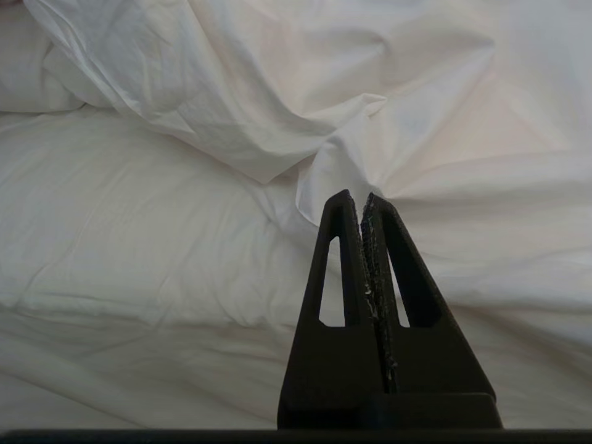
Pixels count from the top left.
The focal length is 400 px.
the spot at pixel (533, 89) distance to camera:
9 in
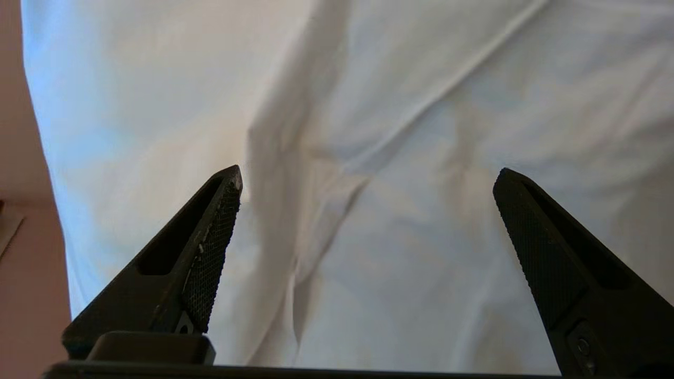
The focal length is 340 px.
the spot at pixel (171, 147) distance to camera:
7 in
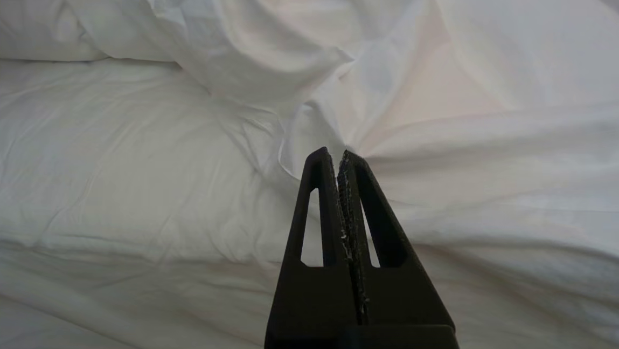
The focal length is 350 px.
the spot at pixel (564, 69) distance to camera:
10 in
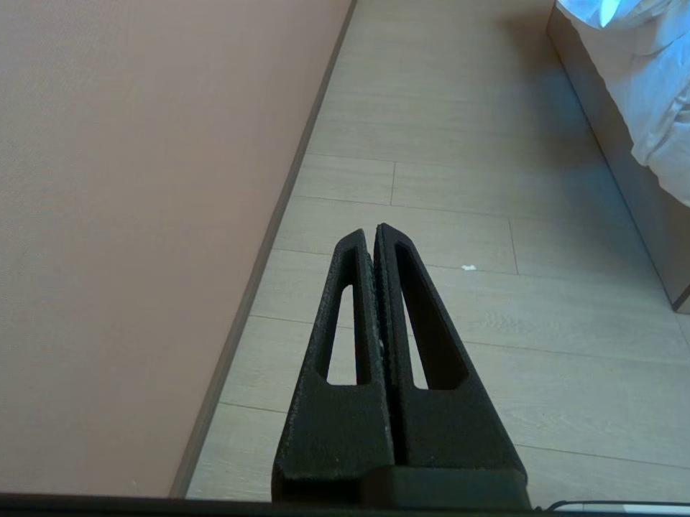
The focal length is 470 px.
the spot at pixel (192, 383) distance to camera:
27 in
